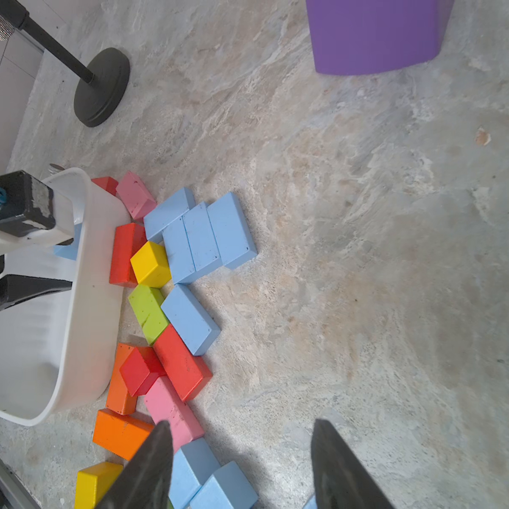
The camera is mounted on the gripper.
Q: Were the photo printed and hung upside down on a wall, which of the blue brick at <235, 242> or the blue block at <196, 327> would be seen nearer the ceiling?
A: the blue block
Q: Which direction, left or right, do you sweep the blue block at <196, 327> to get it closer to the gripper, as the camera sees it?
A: right
